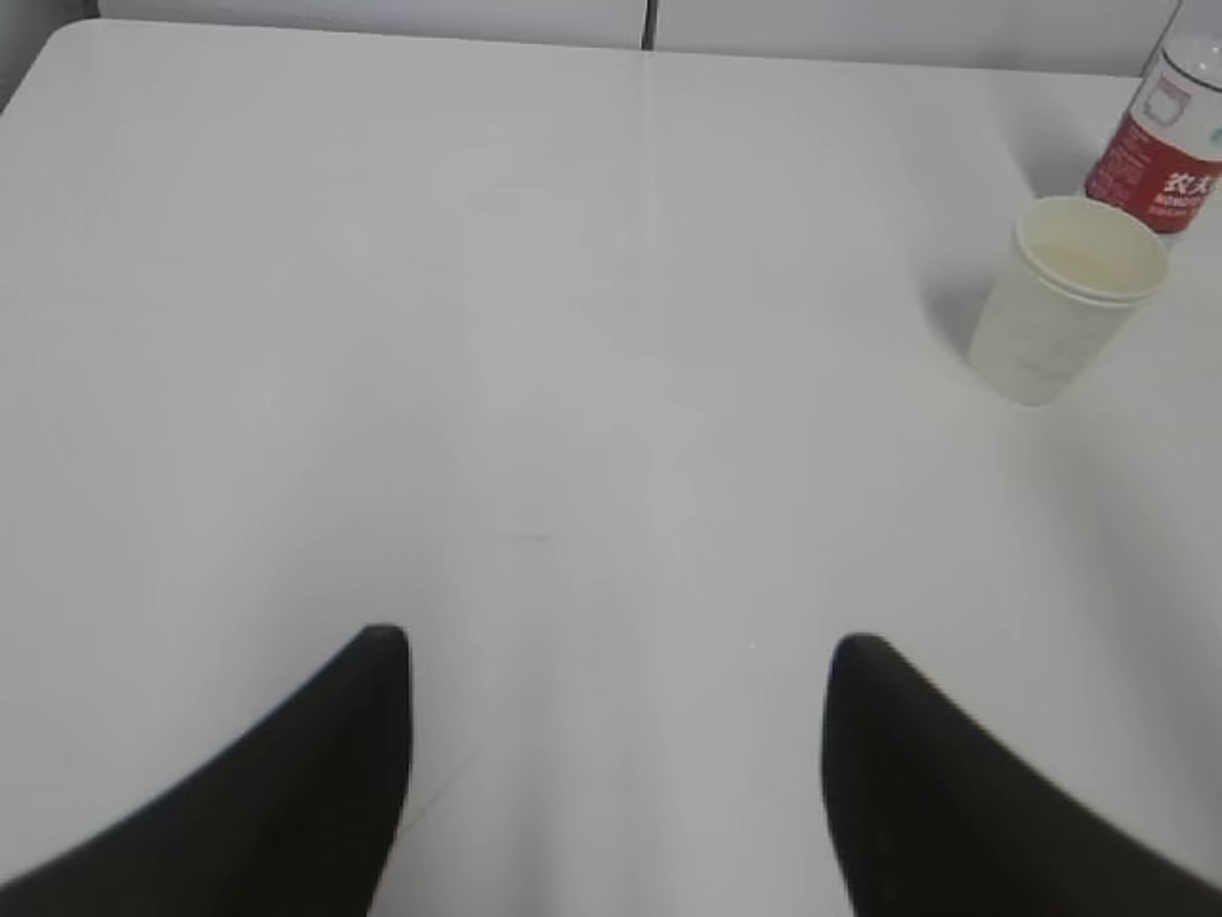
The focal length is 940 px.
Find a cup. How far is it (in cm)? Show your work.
Pixel: (1089, 262)
Endpoints: (1012, 253), (1108, 341)
Span in pixels = sqrt((1108 - 1012)**2 + (341 - 253)**2) = 130 px
Actual span ~ 5.8 cm
Distance = focal length * actual span / span in pixels = 940 * 5.8 / 130 = 41.9 cm
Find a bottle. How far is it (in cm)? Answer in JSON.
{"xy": [1159, 167], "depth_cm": 50.2}
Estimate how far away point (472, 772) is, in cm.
32.6
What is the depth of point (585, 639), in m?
0.363
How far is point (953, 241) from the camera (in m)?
0.557
